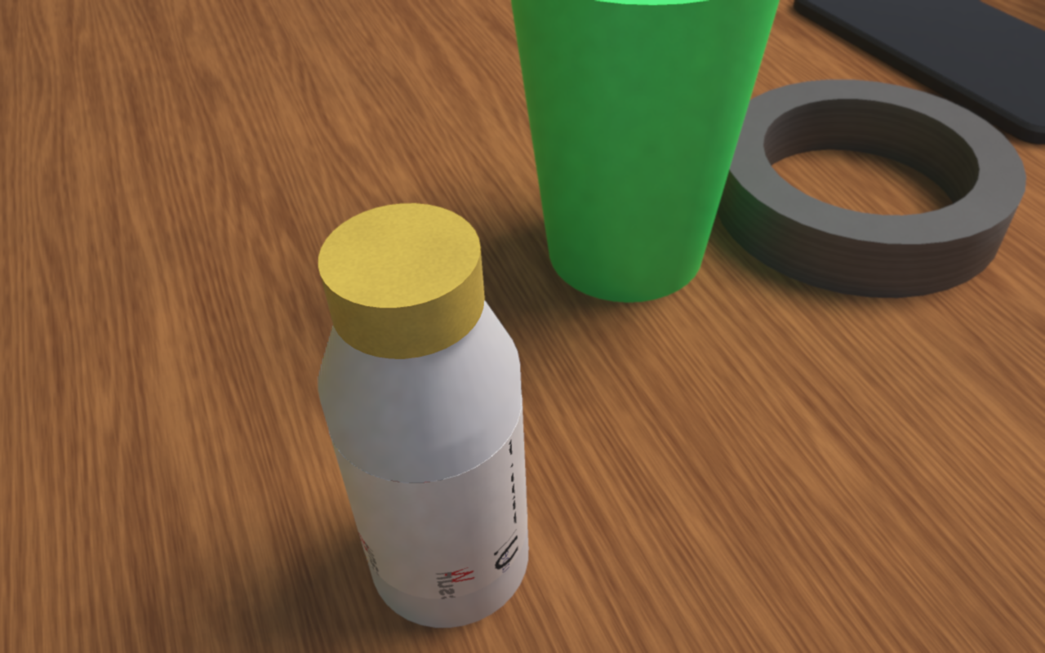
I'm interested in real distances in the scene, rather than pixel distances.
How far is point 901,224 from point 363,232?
0.20 meters

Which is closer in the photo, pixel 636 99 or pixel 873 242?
pixel 636 99

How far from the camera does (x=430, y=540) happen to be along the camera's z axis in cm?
19.3

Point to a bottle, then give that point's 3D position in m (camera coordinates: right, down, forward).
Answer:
(424,413), at (-0.019, 0.017, 0.167)

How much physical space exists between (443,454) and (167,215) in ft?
0.74

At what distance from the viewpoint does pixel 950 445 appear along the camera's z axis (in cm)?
25.8

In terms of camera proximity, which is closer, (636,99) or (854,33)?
(636,99)

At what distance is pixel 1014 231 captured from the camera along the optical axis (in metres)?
0.33

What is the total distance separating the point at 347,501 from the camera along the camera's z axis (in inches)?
9.83

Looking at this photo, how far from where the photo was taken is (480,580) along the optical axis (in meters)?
0.21

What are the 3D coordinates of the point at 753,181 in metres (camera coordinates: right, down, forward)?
(0.082, -0.052, 0.312)

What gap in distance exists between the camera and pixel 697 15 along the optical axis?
0.724 feet

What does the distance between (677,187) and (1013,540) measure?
0.13 metres

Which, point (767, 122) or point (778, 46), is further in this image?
point (778, 46)

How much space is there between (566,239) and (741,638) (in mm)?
137

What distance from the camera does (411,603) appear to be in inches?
8.50

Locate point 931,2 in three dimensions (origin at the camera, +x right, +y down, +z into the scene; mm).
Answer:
(206, -164, 443)

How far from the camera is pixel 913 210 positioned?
33.7 centimetres
